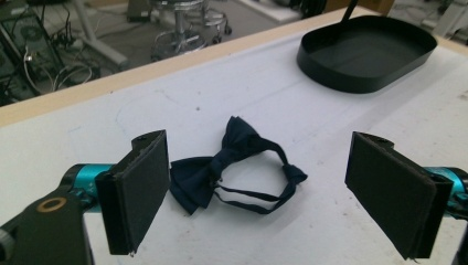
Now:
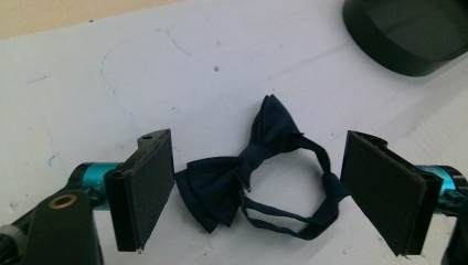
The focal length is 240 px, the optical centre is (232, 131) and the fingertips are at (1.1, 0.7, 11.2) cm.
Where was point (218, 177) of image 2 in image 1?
[196, 171]
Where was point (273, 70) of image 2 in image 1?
[241, 104]
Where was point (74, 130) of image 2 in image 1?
[95, 156]
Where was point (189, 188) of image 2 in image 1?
[173, 181]
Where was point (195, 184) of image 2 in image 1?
[178, 178]
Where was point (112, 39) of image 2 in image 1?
[124, 100]
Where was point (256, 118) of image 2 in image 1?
[226, 133]
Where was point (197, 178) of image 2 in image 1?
[179, 173]
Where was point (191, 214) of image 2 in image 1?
[177, 201]
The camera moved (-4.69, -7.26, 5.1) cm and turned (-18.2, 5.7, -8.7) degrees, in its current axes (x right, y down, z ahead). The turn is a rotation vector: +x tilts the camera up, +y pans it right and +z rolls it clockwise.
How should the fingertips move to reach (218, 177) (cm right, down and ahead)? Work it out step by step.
In image 1: (196, 171)
Lens distortion: small
Corrected for the turn = (196, 171) rotated by (18.2, -5.7, 8.7) degrees = (171, 86)
Disparity in y = 86 − 177 = -91 px
Pixels from centre = 86 − 131 = -45 px
Depth = (focal length × move down − pixels from centre × move ahead) / disparity = (240 × (-7.26) − (-45) × 5.1) / (-91) = (-1742.4 − (-229.5)) / (-91) = -1512.9 / (-91) = 16.6 cm
Right of the camera = (x − centre x) × depth / focal length = (218 − 232) × 16.6 / 240 = -1.0 cm
Down from the camera = (y − centre y) × depth / focal length = (177 − 131) × 16.6 / 240 = 3.2 cm
From the fingertips = (right, down, depth) − fingertips = (-1.0, 3.2, 16.6) − (1.1, 0.7, 11.2) = (-2.1, 2.5, 5.4) cm
Between the fingers? no
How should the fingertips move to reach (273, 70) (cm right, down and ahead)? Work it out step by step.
In image 1: (241, 104)
Lens distortion: small
Corrected for the turn = (241, 104) rotated by (18.2, -5.7, 8.7) degrees = (227, 21)
Disparity in y = 21 − 70 = -49 px
Pixels from centre = 21 − 131 = -110 px
Depth = (focal length × move down − pixels from centre × move ahead) / disparity = (240 × (-7.26) − (-110) × 5.1) / (-49) = (-1742.4 − (-561)) / (-49) = -1181.4 / (-49) = 24.1 cm
Right of the camera = (x − centre x) × depth / focal length = (273 − 232) × 24.1 / 240 = 4.1 cm
Down from the camera = (y − centre y) × depth / focal length = (70 − 131) × 24.1 / 240 = -6.1 cm
From the fingertips = (right, down, depth) − fingertips = (4.1, -6.1, 24.1) − (1.1, 0.7, 11.2) = (3.0, -6.8, 12.9) cm
Between the fingers? no
